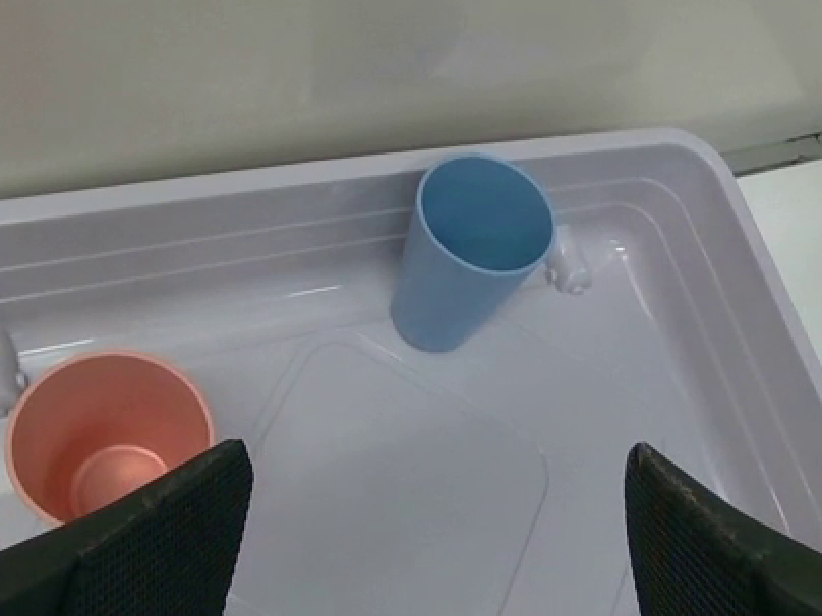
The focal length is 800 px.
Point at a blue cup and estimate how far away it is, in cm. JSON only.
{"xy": [485, 218], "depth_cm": 51.7}
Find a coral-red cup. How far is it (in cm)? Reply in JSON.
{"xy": [104, 421], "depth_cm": 43.2}
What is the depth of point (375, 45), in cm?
41.9
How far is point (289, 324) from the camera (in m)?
0.543
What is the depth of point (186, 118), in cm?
41.7
